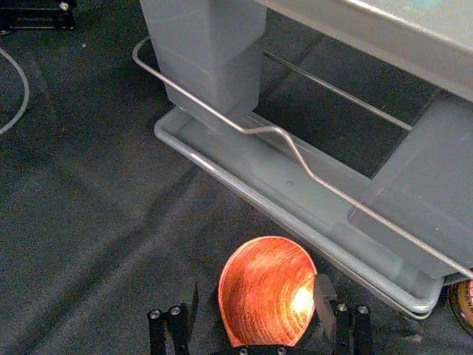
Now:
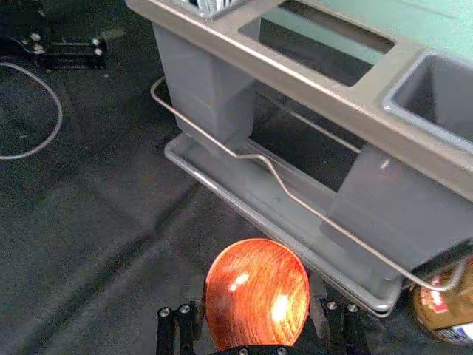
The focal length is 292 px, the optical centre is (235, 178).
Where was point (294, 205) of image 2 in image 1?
[310, 189]
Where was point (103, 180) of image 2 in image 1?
[83, 166]
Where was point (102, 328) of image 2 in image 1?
[88, 343]
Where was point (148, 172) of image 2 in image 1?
[136, 156]
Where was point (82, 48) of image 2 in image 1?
[42, 2]
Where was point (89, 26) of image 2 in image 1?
out of view
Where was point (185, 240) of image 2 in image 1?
[183, 235]
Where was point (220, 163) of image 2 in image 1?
[220, 142]
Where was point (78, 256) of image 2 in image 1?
[57, 257]
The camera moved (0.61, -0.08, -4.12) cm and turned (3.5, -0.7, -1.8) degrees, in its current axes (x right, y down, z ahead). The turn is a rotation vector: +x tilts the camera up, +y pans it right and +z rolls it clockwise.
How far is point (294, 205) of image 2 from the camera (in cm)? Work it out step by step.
In image 1: (310, 189)
Lens distortion: small
With the camera's turn undone = (310, 189) rotated by (-3.5, 0.7, 1.8) degrees = (313, 209)
Shift in x = 313 − 294 = 19 px
Pixels from centre = 313 − 235 = 78 px
Depth = (focal length × move right − pixels from centre × move ahead) ÷ shift = (292 × 0.61 − 78 × (-4.12)) ÷ 19 = (178.12 − (-321.36)) ÷ 19 = 499.48 ÷ 19 = 26.3 cm
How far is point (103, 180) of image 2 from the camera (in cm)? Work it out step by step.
In image 1: (83, 166)
Lens distortion: small
With the camera's turn undone = (83, 166) rotated by (-3.5, 0.7, 1.8) degrees = (88, 179)
Shift in x = 88 − 103 = -15 px
Pixels from centre = 88 − 235 = -147 px
Depth = (focal length × move right − pixels from centre × move ahead) ÷ shift = (292 × 0.61 − (-147) × (-4.12)) ÷ (-15) = (178.12 − 605.64) ÷ (-15) = -427.52 ÷ (-15) = 28.5 cm
